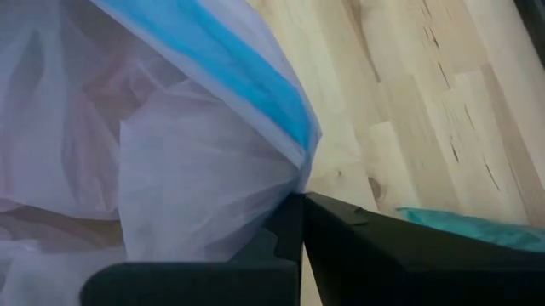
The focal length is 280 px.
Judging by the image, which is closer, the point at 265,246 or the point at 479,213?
the point at 265,246

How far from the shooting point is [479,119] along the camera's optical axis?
0.31 meters

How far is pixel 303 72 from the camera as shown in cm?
33.3

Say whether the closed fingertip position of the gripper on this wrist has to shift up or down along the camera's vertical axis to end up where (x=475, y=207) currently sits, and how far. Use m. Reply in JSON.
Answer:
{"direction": "down", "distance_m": 0.039}

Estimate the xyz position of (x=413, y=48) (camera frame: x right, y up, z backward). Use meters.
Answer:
(0.168, 0.129, -0.327)

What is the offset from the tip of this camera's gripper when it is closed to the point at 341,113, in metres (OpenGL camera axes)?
(0.070, 0.067, -0.213)

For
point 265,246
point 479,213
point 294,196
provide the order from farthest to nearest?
point 479,213 > point 294,196 > point 265,246

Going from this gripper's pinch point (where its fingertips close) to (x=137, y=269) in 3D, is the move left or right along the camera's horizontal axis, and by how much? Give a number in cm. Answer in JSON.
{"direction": "left", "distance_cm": 2.9}

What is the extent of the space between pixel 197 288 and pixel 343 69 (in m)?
0.33

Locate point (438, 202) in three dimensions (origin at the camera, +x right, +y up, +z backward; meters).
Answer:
(0.181, -0.052, -0.300)

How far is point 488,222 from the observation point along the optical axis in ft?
0.85

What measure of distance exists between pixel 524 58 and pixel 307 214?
38.3 centimetres

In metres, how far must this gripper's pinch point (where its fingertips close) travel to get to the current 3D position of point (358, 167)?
0.22

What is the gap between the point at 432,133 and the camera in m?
0.31

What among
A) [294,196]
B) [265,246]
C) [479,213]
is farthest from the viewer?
[479,213]

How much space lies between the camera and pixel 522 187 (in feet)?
0.97

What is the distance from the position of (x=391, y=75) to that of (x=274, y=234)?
31.2cm

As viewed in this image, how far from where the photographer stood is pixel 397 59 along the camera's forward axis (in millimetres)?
327

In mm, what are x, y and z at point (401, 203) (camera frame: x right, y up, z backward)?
(142, -54, -303)

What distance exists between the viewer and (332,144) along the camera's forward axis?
0.32 m

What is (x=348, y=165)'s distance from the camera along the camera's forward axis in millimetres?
313

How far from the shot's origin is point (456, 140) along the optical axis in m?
0.31

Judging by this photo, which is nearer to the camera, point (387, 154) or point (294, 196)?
point (294, 196)

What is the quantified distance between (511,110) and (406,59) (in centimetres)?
12.9

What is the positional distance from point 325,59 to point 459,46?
15.8 centimetres

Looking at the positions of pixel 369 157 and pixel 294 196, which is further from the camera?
pixel 369 157

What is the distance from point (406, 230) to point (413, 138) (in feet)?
0.94
